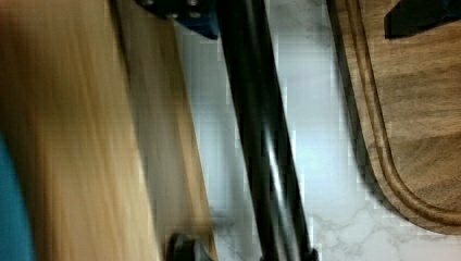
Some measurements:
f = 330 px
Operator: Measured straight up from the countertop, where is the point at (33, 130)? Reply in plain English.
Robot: It's 0.131 m up.
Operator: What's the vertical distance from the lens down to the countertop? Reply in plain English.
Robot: The camera is at 0.226 m.
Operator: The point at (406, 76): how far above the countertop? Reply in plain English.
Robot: Its height is 0.015 m.
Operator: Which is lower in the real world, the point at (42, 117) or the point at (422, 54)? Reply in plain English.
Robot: The point at (422, 54) is lower.
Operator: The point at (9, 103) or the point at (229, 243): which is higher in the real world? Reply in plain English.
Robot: It's the point at (9, 103).
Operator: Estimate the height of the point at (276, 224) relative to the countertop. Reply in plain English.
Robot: It's 0.088 m up.
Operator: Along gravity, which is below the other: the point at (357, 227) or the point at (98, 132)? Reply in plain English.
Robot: The point at (357, 227) is lower.
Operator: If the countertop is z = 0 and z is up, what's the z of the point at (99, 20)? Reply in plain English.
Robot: Its height is 0.130 m.
